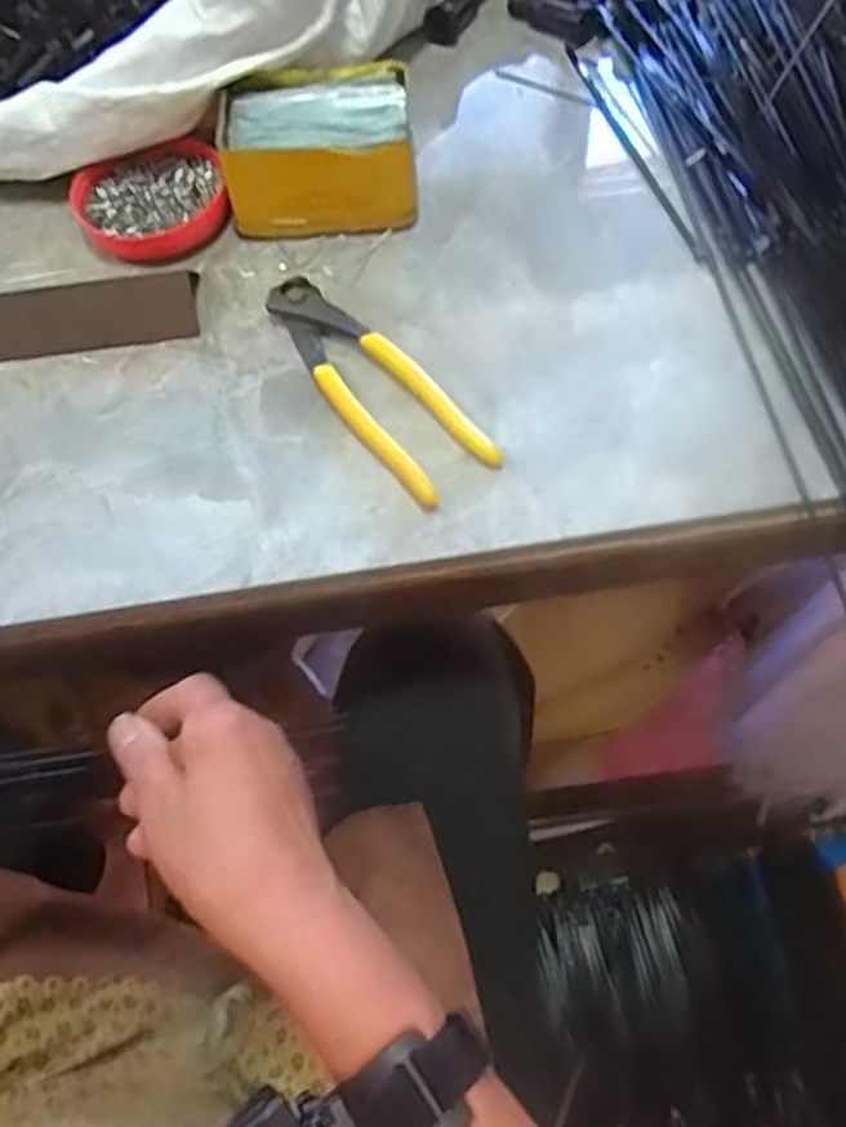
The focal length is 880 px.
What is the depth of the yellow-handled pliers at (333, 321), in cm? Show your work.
Edge pixels: (267, 307), (436, 491)
True span across the view: about 13.1 cm
Span in the image = sqrt((436 - 267)^2 + (491 - 307)^2) = 250 px
Distance from the camera = focal length * true span / span in the image = 880 * 13.1 / 250 = 46.1 cm
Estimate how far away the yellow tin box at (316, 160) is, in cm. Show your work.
Edge pixels: (216, 149), (413, 150)
True span across the view: about 11.6 cm
Span in the image = sqrt((413 - 216)^2 + (150 - 149)^2) = 197 px
Distance from the camera = focal length * true span / span in the image = 880 * 11.6 / 197 = 51.8 cm
